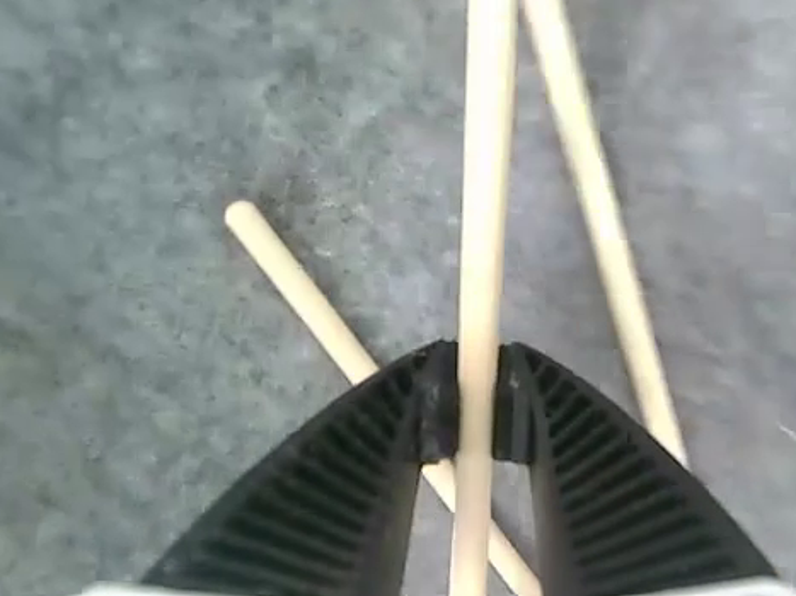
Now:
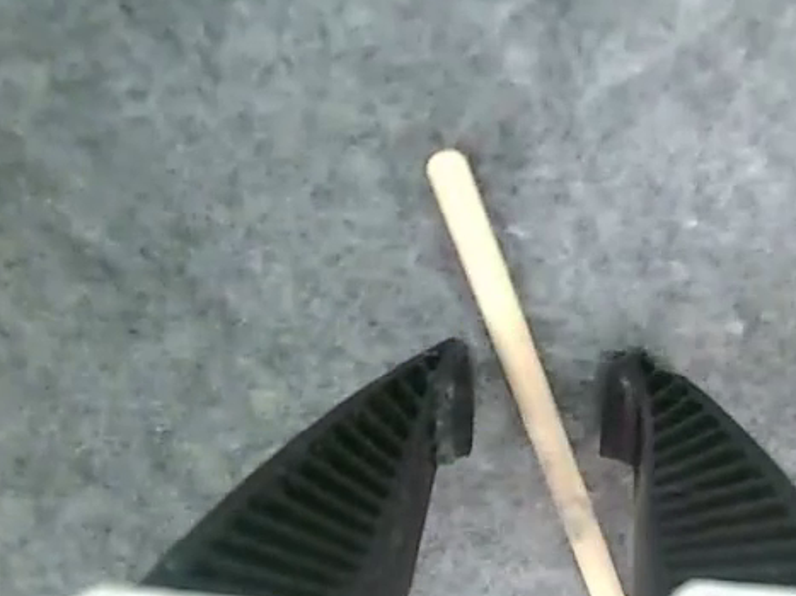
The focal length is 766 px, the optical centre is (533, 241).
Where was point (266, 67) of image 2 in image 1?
[100, 163]
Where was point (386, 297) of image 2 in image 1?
[236, 321]
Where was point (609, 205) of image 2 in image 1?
[388, 218]
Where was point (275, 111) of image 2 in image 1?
[114, 194]
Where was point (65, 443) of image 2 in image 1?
[25, 478]
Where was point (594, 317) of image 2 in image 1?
[402, 309]
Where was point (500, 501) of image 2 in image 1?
hidden
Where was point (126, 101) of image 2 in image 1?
[5, 208]
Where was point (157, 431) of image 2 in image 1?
[92, 458]
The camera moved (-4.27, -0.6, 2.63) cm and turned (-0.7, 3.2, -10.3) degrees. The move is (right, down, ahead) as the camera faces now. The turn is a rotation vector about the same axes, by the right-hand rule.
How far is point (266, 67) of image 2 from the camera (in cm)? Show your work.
Match in image 1: (100, 163)
Lens distortion: small
With the camera's turn undone = (100, 163) rotated by (0.7, -3.2, 10.3) degrees = (64, 68)
Disparity in x = 64 - 266 = -202 px
Pixels from centre = 64 - 533 = -469 px
Depth = (focal length · move right - pixels from centre · move ahead) / disparity = (766 · (-4.27) - (-469) · 2.63) / (-202) = (-3270.82 - (-1233.47)) / (-202) = -2037.35 / (-202) = 10.1 cm
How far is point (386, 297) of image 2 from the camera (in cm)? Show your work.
Match in image 1: (236, 321)
Lens distortion: small
With the camera's turn undone = (236, 321) rotated by (0.7, -3.2, 10.3) degrees = (177, 254)
Disparity in x = 177 - 386 = -209 px
Pixels from centre = 177 - 533 = -356 px
Depth = (focal length · move right - pixels from centre · move ahead) / disparity = (766 · (-4.27) - (-356) · 2.63) / (-209) = (-3270.82 - (-936.28)) / (-209) = -2334.54 / (-209) = 11.2 cm
